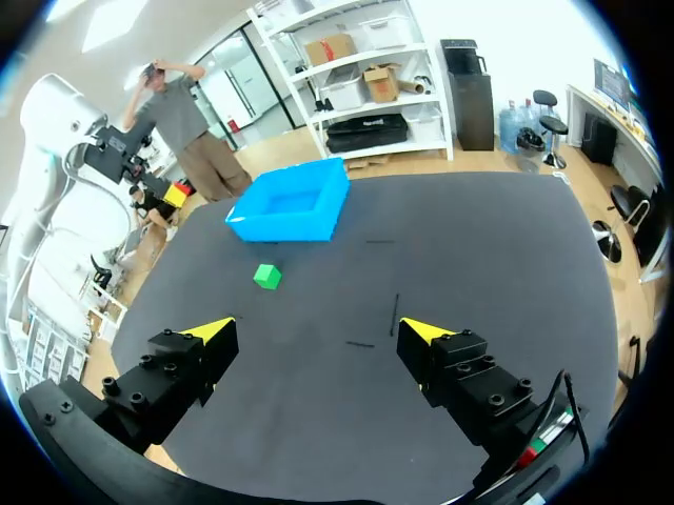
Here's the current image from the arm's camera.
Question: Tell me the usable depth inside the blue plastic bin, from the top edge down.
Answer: 7cm

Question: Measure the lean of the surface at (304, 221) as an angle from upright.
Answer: 2 deg

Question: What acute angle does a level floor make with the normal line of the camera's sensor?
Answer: 47 deg

